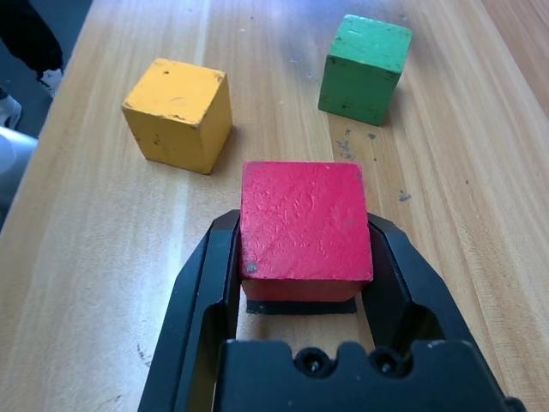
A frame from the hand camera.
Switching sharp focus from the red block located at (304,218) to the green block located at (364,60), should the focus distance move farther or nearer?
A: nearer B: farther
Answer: B: farther
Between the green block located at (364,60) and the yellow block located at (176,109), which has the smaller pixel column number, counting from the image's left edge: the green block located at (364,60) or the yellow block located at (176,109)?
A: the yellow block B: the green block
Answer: A: the yellow block
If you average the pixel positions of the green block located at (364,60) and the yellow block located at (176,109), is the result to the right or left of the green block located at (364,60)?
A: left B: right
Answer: A: left
